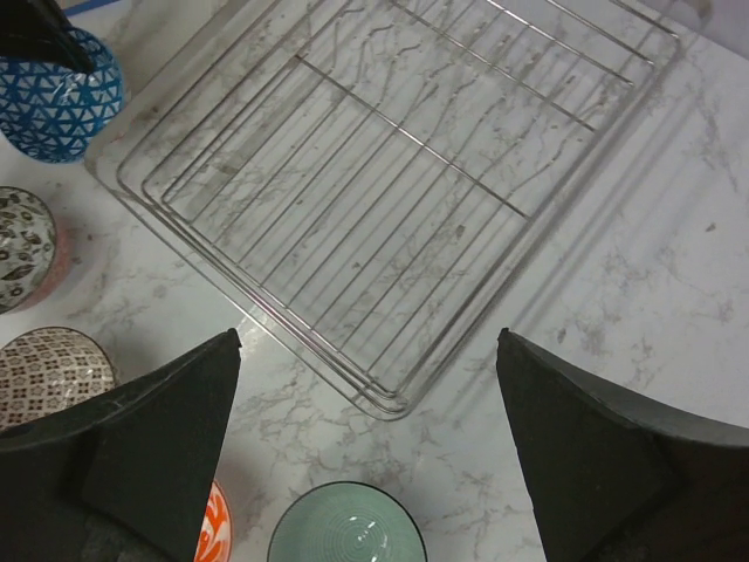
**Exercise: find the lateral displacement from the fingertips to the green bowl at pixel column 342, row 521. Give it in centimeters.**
left: 2.2 centimeters

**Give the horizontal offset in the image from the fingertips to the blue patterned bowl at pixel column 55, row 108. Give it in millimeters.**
left: 273 millimeters

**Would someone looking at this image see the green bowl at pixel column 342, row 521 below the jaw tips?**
yes

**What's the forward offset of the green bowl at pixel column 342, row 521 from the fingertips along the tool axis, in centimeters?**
~0.7 centimeters

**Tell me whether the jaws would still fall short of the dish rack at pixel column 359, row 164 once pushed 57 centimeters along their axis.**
no

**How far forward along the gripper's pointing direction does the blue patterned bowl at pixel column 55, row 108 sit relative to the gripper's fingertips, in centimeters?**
~29.4 centimeters

